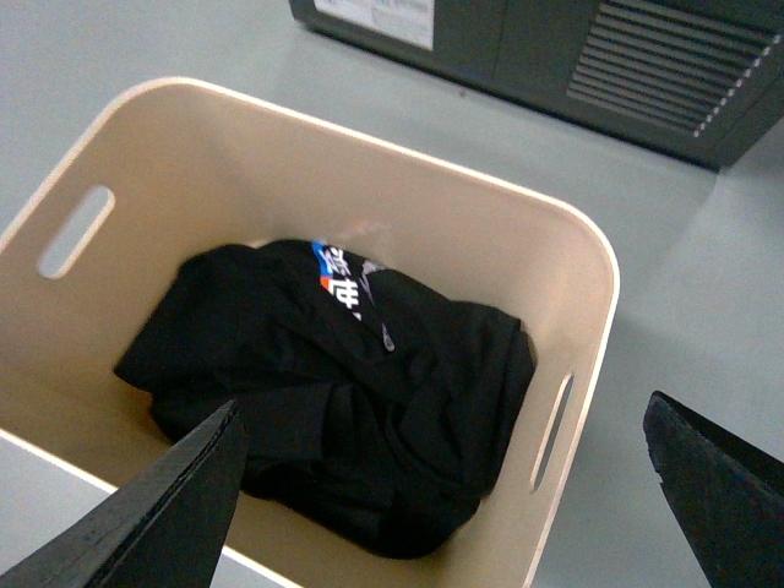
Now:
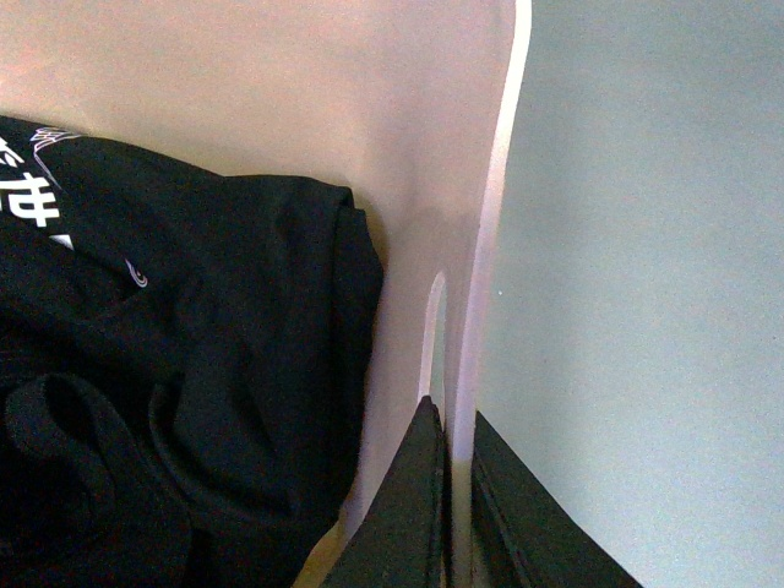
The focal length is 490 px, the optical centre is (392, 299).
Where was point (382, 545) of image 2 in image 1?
on the gripper
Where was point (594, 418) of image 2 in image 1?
hidden
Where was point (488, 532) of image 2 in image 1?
on the gripper
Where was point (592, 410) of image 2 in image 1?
hidden
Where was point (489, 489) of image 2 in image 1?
on the gripper
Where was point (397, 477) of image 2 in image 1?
on the gripper
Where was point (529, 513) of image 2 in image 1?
on the gripper
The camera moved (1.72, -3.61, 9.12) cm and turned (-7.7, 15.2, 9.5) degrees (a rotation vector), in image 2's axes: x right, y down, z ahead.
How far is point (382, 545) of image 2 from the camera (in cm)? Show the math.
In image 1: it moves with the camera, so can't triangulate
Estimated depth ≈ 6.3 cm
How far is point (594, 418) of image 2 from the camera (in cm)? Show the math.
In image 1: hidden, so can't triangulate
Estimated depth ≈ 44.2 cm
